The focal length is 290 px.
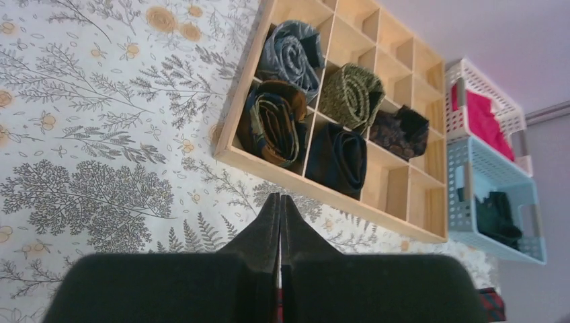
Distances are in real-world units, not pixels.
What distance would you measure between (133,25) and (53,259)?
11.47 inches

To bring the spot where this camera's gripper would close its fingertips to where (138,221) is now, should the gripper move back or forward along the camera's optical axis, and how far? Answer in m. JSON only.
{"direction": "forward", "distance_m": 0.173}

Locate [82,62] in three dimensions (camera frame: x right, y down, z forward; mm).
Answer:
(-237, -119, 332)

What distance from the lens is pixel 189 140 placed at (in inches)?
14.78

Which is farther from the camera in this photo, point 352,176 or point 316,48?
point 316,48

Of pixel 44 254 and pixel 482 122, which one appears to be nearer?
pixel 44 254

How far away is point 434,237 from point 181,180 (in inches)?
17.55

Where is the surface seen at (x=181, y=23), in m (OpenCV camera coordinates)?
(-0.150, -0.202, 0.410)

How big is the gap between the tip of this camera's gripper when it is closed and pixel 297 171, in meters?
0.255

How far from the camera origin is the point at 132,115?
0.346 meters

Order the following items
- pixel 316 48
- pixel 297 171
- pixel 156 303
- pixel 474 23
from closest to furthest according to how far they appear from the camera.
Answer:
1. pixel 156 303
2. pixel 297 171
3. pixel 316 48
4. pixel 474 23

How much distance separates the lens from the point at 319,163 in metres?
0.426

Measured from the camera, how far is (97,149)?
319mm

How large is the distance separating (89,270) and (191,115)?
0.375m

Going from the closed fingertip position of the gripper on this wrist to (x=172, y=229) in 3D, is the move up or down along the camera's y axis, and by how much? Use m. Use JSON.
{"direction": "down", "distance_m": 0.057}

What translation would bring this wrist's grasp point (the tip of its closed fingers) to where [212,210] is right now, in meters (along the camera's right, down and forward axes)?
(-0.093, 0.039, 0.219)

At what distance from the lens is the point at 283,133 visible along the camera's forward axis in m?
0.392

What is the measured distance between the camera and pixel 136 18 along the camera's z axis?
37.8 centimetres

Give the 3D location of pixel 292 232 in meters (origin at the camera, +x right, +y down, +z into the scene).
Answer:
(0.002, 0.022, 0.095)

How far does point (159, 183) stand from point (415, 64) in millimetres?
616

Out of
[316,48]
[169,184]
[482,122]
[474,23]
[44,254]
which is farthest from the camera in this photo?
[482,122]

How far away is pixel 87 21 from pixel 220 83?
6.74 inches

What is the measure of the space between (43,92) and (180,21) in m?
0.198

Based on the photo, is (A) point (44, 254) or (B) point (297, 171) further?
(B) point (297, 171)

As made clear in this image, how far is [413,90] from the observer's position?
59.1 cm

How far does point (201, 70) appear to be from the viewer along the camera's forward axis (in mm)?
408

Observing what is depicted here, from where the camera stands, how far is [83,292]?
0.031m
